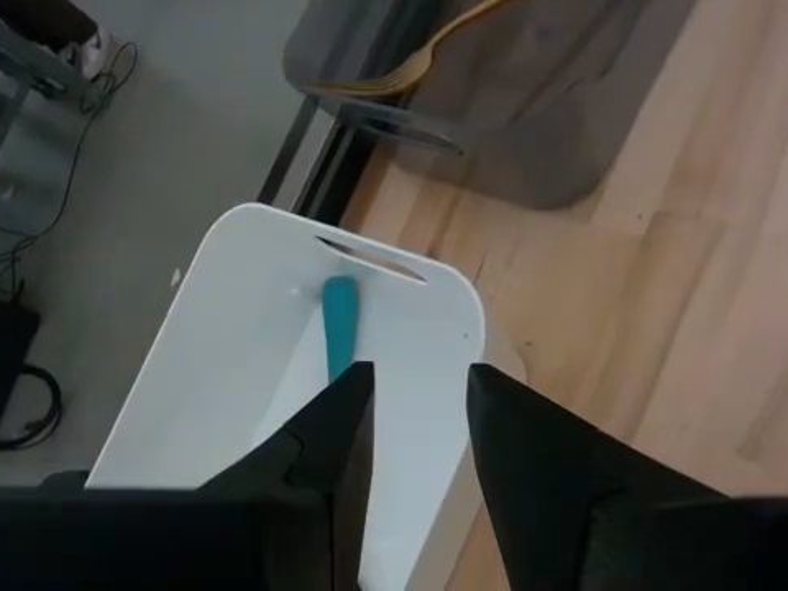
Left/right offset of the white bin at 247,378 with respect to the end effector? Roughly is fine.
About 8 centimetres to the left, I think.
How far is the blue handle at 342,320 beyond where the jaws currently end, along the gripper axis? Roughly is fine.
About 15 centimetres along the axis.
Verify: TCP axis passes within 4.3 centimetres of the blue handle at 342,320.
no
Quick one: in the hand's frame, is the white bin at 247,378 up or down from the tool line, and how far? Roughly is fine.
For the arm to point straight at the white bin at 247,378, its up/down shift in the tool frame is 7 centimetres down.
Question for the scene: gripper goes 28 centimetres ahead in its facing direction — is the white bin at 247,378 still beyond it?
no
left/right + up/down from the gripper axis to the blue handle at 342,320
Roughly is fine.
Move 3 centimetres to the left and 5 centimetres down.
